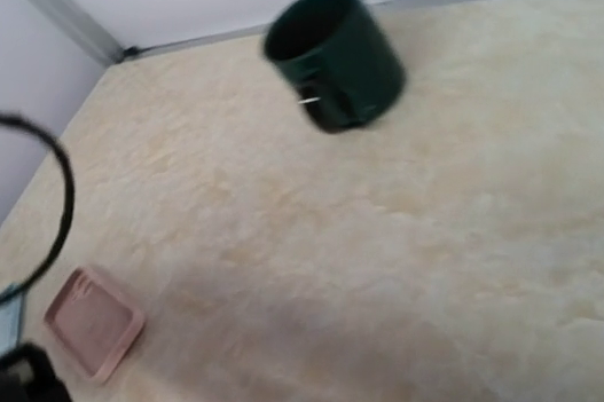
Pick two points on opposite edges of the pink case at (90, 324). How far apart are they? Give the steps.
Physical span ≈ 8.4 cm
Edges: (69, 356), (119, 283)
Span in the image = sqrt((119 - 69)^2 + (356 - 283)^2) = 88 px
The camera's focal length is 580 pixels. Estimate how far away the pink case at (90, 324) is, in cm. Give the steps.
Depth = focal length * physical span / span in the image = 580 * 8.4 / 88 = 55.4 cm
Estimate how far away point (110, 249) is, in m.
0.60
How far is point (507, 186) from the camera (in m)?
0.34
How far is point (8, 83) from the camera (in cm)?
86.6
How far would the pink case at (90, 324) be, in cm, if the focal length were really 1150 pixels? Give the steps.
Depth = focal length * physical span / span in the image = 1150 * 8.4 / 88 = 109.8 cm
